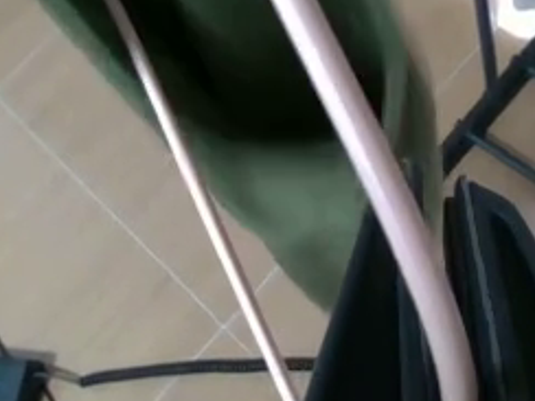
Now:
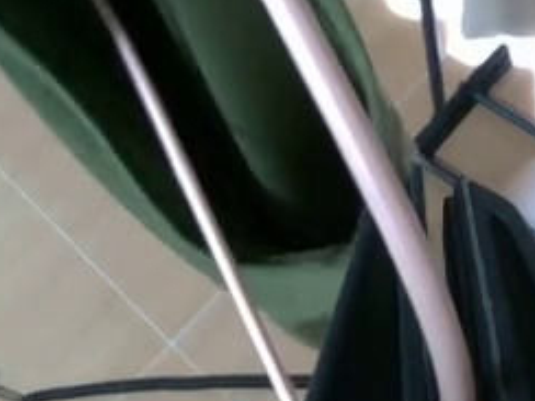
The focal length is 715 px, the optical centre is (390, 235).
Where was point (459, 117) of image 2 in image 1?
[513, 91]
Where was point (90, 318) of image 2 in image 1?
[144, 301]
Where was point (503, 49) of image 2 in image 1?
out of view
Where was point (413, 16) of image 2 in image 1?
out of view
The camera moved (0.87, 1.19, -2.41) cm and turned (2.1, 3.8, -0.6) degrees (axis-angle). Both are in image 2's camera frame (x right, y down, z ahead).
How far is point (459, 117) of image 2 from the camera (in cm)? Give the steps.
In image 1: (513, 91)
Lens distortion: small
Corrected for the turn = (513, 91) rotated by (-2.1, -3.8, 0.6) degrees = (465, 120)
Parallax in x = 465 - 459 = 6 px, too small to triangulate
Depth ≈ 132.2 cm
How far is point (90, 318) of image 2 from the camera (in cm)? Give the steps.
In image 1: (144, 301)
Lens distortion: small
Corrected for the turn = (144, 301) rotated by (-2.1, -3.8, 0.6) degrees = (88, 327)
Parallax in y = 327 - 318 = 9 px, too small to triangulate
Depth ≈ 129.4 cm
